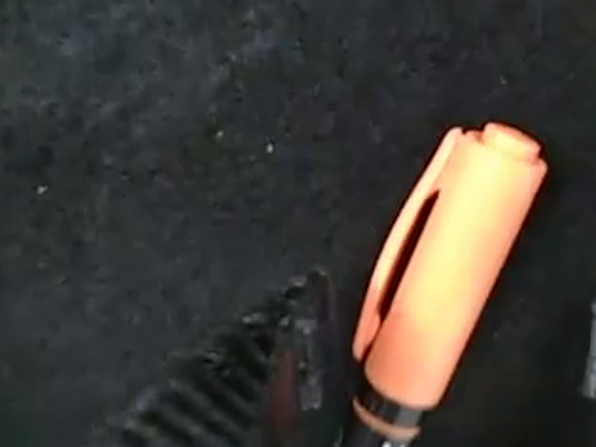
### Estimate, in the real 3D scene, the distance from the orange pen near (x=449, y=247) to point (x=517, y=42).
1.2 in

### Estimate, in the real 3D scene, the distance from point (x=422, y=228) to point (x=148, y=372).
2.0 in

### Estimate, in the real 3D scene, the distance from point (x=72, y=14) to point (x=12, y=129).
0.8 in

